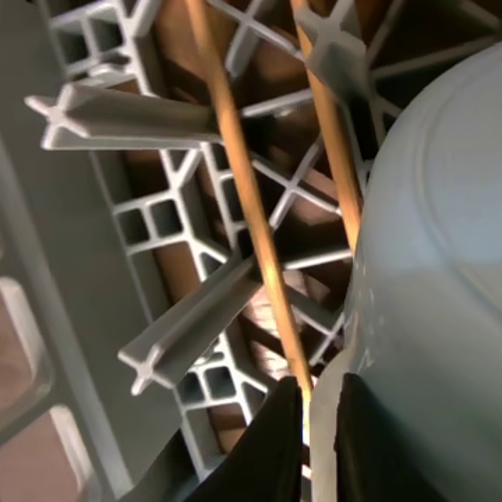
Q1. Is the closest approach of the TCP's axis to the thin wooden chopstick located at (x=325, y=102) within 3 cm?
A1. no

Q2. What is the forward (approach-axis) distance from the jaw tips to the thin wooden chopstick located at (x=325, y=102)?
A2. I'd say 6.7 cm.

